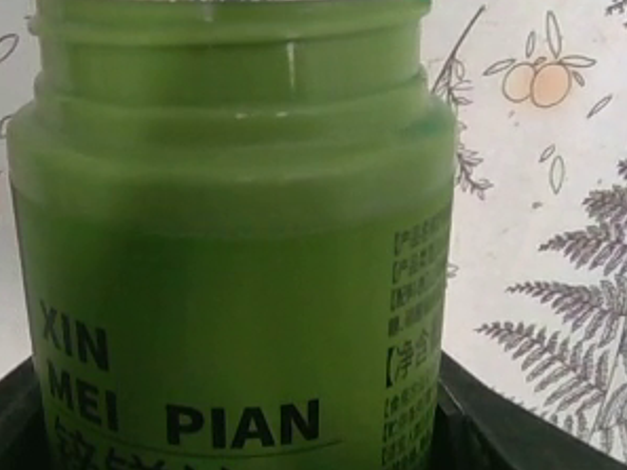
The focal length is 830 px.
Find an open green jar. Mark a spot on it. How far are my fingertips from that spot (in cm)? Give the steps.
Where the fingertips would meet: pixel (244, 337), depth ≈ 14.9 cm
Open green jar: pixel (220, 306), depth ≈ 7.6 cm
Ahead = object depth − fingertip depth = 7.6 − 14.9 = -7.3 cm
Right of the fingertips ≈ -0.1 cm
Down from the fingertips ≈ -1.2 cm
Total distance = √(ahead² + right² + down²) = √((-7.3)² + (-0.1)² + (-1.2)²) = 7.4 cm
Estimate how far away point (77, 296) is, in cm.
8.1
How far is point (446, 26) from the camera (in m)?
0.176
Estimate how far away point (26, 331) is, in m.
0.187
